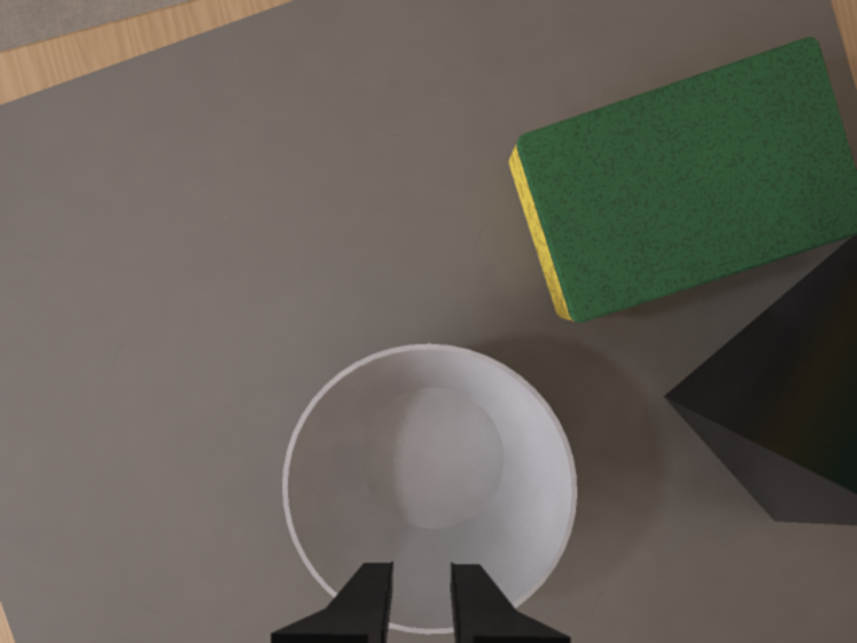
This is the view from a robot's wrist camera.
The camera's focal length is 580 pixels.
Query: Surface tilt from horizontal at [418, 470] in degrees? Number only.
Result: 0
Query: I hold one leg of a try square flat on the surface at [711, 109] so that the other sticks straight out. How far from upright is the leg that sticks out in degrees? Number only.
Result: 0
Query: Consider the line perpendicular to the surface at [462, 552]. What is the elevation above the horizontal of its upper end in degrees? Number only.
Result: 33
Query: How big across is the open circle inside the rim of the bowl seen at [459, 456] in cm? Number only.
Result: 10
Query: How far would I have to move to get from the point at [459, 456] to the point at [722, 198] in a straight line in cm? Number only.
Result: 14
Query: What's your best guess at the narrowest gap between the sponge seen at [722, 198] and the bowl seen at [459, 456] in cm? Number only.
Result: 3
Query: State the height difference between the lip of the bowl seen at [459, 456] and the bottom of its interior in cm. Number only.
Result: 4
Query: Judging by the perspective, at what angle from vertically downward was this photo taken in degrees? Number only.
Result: 4
